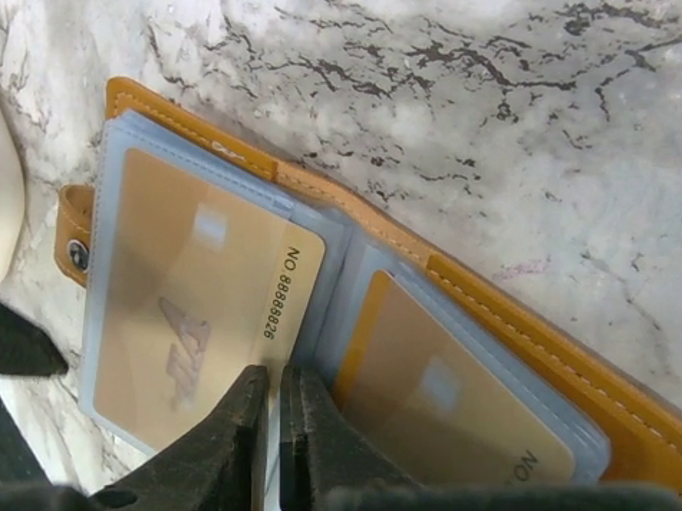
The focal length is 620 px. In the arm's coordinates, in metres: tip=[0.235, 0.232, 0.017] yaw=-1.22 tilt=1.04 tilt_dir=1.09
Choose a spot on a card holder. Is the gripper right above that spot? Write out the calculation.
Card holder: at (664, 454)
Where the gripper would land: (306, 369)
Offset right in the image ≈ 0.082 m
Offset up in the image ≈ 0.006 m (measured parallel to the ground, though from here the point appears below the landing spot)
Image right, in the arm's axes = (cos(yaw), sin(yaw)) = (cos(-1.22), sin(-1.22)) = (0.344, -0.939)
Image up, in the arm's axes = (-sin(yaw), cos(yaw)) = (0.939, 0.344)
Move = offset right · image right + offset up · image up = 0.082 · (0.344, -0.939) + 0.006 · (0.939, 0.344) = (0.034, -0.075) m
Goal = tip + move = (0.235, 0.232) + (0.034, -0.075) = (0.269, 0.157) m
Distance to move = √(0.034² + (-0.075)²) = 0.082 m
Lined up (within 0.02 m)? 0.082 ≥ 0.02, so no
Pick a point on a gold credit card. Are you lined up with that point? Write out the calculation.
Gold credit card: at (216, 263)
Where the gripper would land: (306, 369)
Offset right in the image ≈ -0.009 m
Offset up in the image ≈ 0.027 m
Image right, in the arm's axes = (cos(yaw), sin(yaw)) = (cos(-1.22), sin(-1.22)) = (0.344, -0.939)
Image up, in the arm's axes = (-sin(yaw), cos(yaw)) = (0.939, 0.344)
Move = offset right · image right + offset up · image up = -0.009 · (0.344, -0.939) + 0.027 · (0.939, 0.344) = (0.022, 0.018) m
Goal = tip + move = (0.235, 0.232) + (0.022, 0.018) = (0.257, 0.250) m
Distance to move = √(0.022² + 0.018²) = 0.028 m
Lined up (within 0.02 m)? 0.028 ≥ 0.02, so no
